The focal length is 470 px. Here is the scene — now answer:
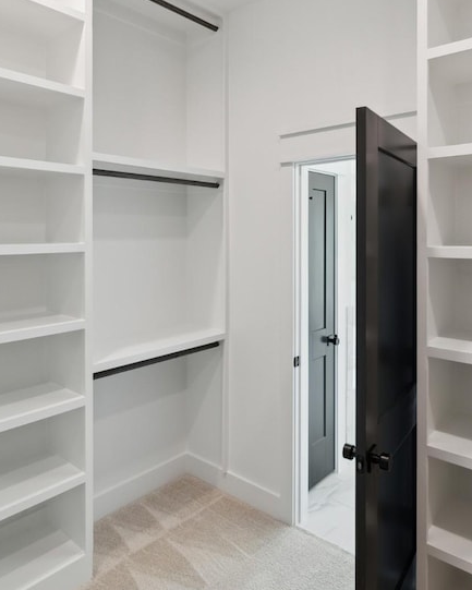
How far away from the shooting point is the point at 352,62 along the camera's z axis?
87.0 inches

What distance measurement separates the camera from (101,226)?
108 inches

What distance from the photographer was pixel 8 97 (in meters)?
2.19

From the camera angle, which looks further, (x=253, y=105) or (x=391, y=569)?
(x=253, y=105)

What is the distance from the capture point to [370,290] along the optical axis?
135 centimetres

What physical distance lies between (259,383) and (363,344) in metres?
1.59

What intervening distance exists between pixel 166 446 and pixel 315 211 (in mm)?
1857

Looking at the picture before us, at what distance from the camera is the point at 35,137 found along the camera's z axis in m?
2.38

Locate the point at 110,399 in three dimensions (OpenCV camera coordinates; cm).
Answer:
(-74, 61, 293)

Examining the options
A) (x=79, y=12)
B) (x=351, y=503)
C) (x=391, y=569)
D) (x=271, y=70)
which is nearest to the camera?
(x=391, y=569)

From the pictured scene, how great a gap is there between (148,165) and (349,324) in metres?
1.95

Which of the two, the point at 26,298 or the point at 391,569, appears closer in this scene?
the point at 391,569

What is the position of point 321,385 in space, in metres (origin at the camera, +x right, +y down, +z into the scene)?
(0.59, 0.61, 3.22)

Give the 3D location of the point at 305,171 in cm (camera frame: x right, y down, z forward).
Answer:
(41, -71, 262)

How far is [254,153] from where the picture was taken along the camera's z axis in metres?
2.72

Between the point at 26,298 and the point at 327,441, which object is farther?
the point at 327,441

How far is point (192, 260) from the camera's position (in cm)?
318

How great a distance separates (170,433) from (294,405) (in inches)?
39.4

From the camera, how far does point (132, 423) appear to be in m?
3.05

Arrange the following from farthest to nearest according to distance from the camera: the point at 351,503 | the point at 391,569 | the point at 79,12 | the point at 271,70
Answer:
the point at 351,503 > the point at 271,70 > the point at 79,12 > the point at 391,569

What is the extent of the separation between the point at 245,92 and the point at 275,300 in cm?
127

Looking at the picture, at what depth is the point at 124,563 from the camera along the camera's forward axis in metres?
2.49

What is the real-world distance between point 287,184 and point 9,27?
5.15 feet
